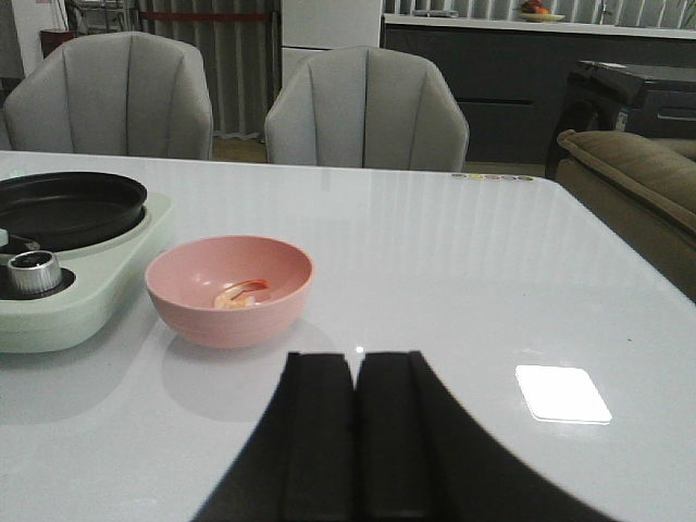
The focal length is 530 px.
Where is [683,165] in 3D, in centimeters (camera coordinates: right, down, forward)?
(77.5, -19.0, 123.8)

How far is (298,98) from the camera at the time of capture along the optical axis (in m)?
1.26

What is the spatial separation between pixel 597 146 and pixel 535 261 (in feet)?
3.44

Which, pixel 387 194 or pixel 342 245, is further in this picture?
pixel 387 194

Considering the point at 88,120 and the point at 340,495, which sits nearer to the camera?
the point at 340,495

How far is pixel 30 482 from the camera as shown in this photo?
1.012ft

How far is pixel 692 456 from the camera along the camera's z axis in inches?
13.80

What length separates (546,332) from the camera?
47.9 centimetres

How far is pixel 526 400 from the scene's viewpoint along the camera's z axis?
393 mm

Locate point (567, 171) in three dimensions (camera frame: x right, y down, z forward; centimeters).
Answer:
(66.1, -23.0, 160.4)

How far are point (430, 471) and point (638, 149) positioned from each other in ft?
4.98

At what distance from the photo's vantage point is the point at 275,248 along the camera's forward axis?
486 millimetres

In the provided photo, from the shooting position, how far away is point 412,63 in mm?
1293

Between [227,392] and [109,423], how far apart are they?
0.256 ft

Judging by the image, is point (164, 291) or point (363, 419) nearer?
point (363, 419)

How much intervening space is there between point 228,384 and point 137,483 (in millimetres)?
96

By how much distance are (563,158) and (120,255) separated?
153.1 cm

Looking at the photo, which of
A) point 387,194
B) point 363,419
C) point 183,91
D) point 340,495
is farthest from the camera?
point 183,91

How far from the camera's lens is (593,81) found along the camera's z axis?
191.7 centimetres

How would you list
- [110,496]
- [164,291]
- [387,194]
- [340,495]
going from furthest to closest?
[387,194] → [164,291] → [110,496] → [340,495]

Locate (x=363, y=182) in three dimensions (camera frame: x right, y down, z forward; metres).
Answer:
(0.030, -0.106, 0.852)

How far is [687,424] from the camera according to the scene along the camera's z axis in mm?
378

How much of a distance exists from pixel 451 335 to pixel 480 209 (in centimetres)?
33.9
